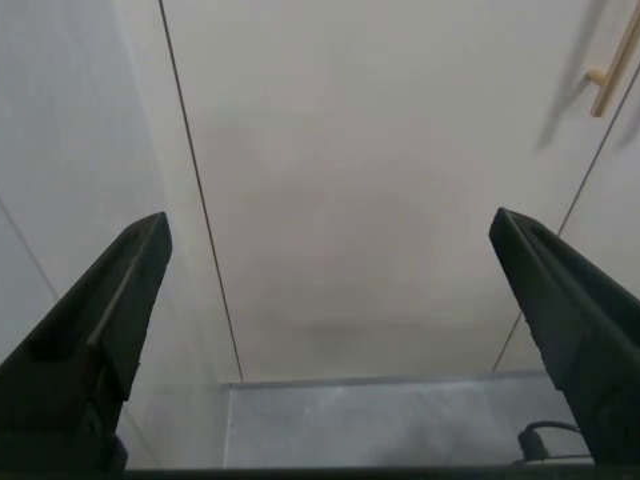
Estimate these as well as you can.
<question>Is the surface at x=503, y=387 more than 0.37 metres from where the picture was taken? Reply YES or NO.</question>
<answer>YES</answer>
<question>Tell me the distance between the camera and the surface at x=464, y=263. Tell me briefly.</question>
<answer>Close to 0.504 metres.</answer>
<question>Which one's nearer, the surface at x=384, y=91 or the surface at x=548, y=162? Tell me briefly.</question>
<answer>The surface at x=384, y=91 is nearer.</answer>
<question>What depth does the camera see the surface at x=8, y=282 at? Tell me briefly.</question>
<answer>About 0.183 metres from the camera.</answer>
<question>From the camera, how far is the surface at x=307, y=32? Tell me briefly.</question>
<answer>Maybe 0.315 metres.</answer>
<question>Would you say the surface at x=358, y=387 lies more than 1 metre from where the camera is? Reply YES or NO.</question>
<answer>NO</answer>
